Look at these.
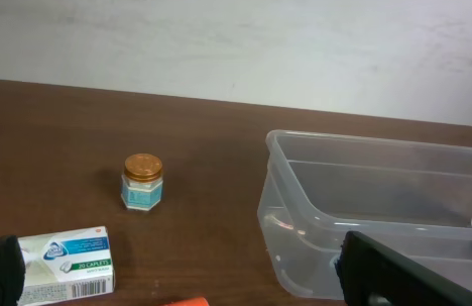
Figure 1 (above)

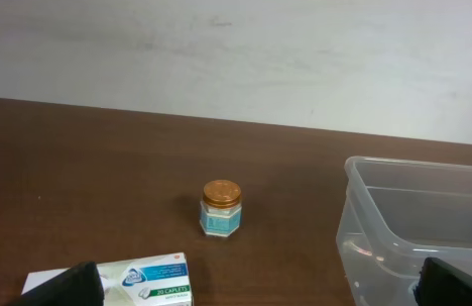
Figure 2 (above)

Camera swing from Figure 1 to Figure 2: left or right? left
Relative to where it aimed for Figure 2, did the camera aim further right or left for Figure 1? right
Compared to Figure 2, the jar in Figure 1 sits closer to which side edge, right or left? left
